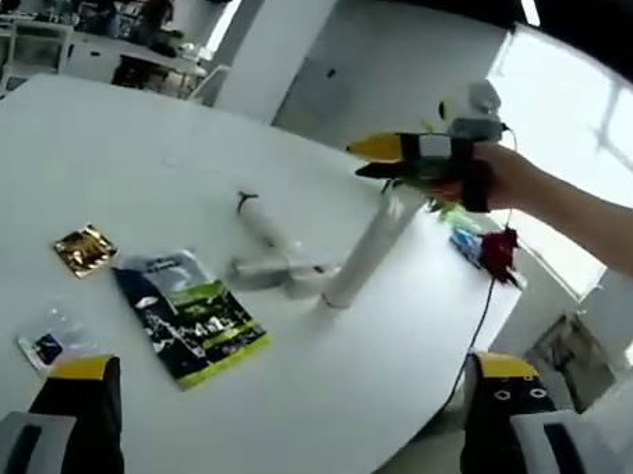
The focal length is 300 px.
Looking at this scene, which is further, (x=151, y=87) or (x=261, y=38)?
(x=151, y=87)

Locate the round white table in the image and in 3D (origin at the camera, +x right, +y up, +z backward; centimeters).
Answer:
(49, 155), at (-43.3, 12.9, -31.9)

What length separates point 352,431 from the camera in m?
0.247

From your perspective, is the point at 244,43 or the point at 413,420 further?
the point at 244,43

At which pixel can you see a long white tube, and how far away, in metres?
(363, 255), 0.321 metres

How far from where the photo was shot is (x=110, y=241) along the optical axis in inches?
11.15

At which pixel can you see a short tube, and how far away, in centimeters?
[285,269], 38.2 centimeters

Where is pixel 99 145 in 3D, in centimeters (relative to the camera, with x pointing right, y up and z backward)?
(-40.4, 16.8, -42.4)

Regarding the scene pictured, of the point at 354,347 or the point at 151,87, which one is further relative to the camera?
the point at 151,87

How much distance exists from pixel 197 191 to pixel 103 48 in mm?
2074

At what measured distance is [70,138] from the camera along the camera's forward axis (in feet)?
1.267

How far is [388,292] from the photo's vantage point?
0.524m

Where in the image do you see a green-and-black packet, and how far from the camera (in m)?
(190,315), 0.268 m

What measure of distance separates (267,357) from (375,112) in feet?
9.964

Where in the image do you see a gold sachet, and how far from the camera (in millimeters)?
[87, 248], 252 millimeters

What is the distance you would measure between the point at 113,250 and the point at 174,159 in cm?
31.4

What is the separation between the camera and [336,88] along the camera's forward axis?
318.8cm

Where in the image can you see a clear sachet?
[49,343]

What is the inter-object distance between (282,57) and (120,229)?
114.67 inches

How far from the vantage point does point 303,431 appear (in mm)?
226

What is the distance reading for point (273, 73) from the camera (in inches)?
104.79

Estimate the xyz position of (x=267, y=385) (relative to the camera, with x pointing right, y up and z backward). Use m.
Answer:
(-0.044, -0.141, -0.252)

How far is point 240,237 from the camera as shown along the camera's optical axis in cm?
43.2
